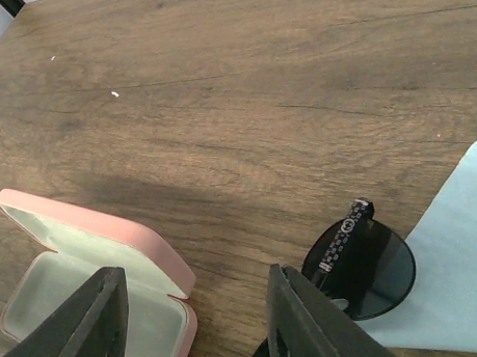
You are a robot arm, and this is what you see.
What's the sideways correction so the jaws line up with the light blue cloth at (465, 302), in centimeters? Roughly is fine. 13 cm to the right
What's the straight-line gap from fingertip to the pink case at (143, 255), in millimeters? 126 mm
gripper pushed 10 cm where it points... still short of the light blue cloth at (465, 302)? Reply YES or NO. NO
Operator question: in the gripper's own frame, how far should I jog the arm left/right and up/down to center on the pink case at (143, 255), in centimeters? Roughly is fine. 3 cm to the left / 7 cm down
